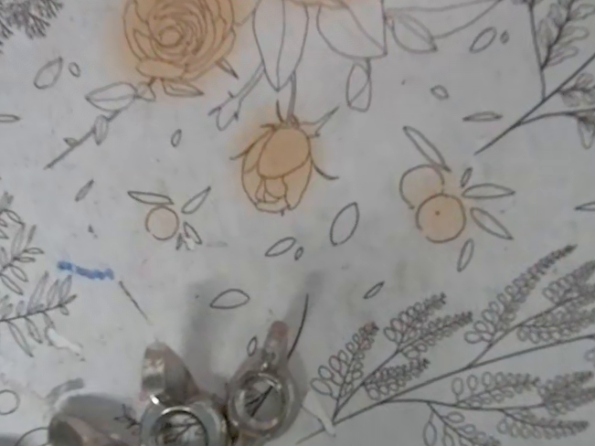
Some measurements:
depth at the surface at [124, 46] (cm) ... 15.3
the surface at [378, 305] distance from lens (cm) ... 13.7
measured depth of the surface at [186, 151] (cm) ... 14.7
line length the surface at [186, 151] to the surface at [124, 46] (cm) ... 2.8
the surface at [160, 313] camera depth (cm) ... 14.2
